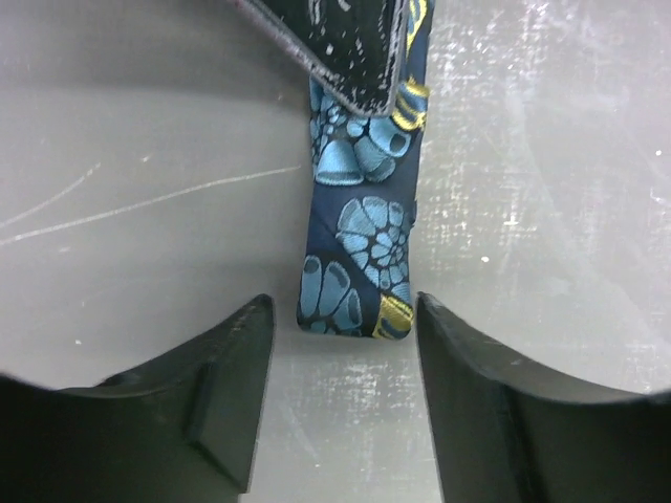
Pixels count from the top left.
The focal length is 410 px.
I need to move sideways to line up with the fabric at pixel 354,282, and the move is 4 mm right.
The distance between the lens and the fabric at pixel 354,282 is 137 mm.
